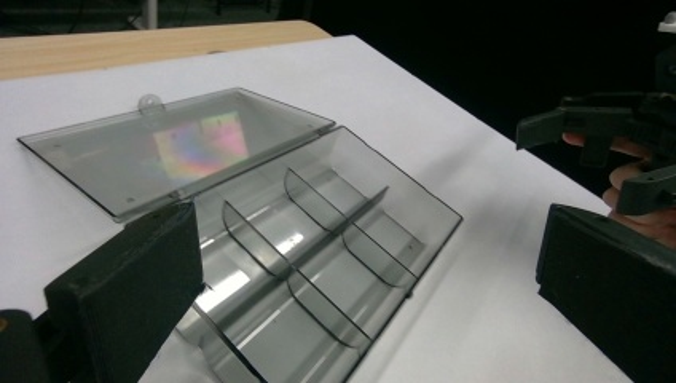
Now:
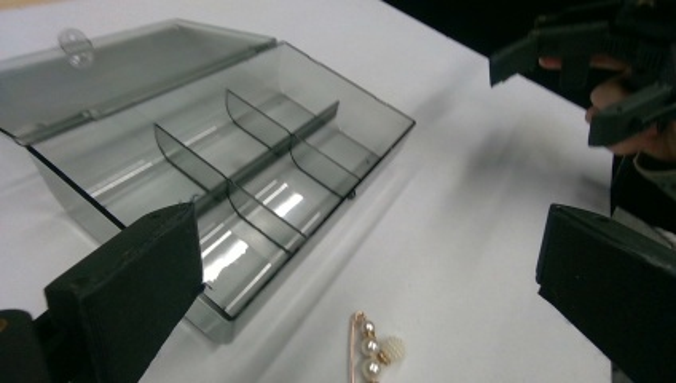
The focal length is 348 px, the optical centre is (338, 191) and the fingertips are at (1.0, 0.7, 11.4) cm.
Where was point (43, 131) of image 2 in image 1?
[137, 210]
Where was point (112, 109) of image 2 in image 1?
[196, 190]
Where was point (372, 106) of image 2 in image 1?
[420, 195]
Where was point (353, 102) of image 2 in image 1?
[402, 190]
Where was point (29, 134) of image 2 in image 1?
[125, 213]
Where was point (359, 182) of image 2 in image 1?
[417, 280]
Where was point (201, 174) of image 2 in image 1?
[260, 251]
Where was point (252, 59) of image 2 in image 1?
[315, 142]
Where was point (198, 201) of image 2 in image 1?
[258, 282]
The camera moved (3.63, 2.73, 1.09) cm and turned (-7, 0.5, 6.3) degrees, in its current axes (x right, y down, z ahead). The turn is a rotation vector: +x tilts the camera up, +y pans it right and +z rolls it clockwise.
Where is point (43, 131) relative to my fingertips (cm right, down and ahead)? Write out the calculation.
In image 1: (137, 210)
Lens distortion: small
With the camera's turn undone = (137, 210) rotated by (7, -0.5, -6.3) degrees = (135, 190)
Shift in x = 135 - 43 = 92 px
Pixels from centre = 135 - 338 = -203 px
Depth = (focal length · move right - pixels from centre · move ahead) / shift = (348 · 3.63 - (-203) · 1.09) / 92 = (1263.24 - (-221.27)) / 92 = 1484.51 / 92 = 16.1 cm
Right of the camera ≈ -13.8 cm
Down from the camera ≈ -2.8 cm
Offset = (right, down, depth) - fingertips = (-13.8, -2.8, 16.1) - (1.0, 0.7, 11.4) = (-14.8, -3.5, 4.7) cm
Between the fingers? no
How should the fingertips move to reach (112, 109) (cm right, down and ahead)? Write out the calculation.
In image 1: (196, 190)
Lens distortion: small
With the camera's turn undone = (196, 190) rotated by (7, -0.5, -6.3) degrees = (190, 163)
Shift in x = 190 - 112 = 78 px
Pixels from centre = 190 - 338 = -148 px
Depth = (focal length · move right - pixels from centre · move ahead) / shift = (348 · 3.63 - (-148) · 1.09) / 78 = (1263.24 - (-161.32)) / 78 = 1424.56 / 78 = 18.3 cm
Right of the camera ≈ -12.1 cm
Down from the camera ≈ -4.4 cm
Offset = (right, down, depth) - fingertips = (-12.1, -4.4, 18.3) - (1.0, 0.7, 11.4) = (-13.1, -5.1, 6.9) cm
Between the fingers? no
